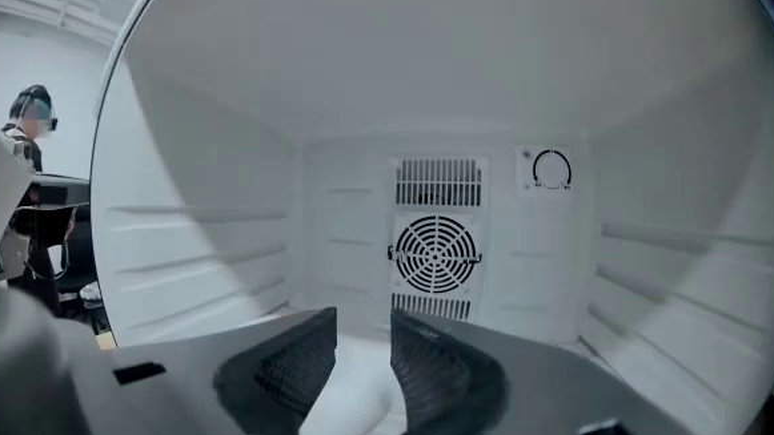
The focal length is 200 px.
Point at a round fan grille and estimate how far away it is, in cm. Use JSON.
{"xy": [436, 249], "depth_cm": 19.3}
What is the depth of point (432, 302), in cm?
20.0
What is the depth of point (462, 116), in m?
0.171
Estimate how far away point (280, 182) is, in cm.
22.3
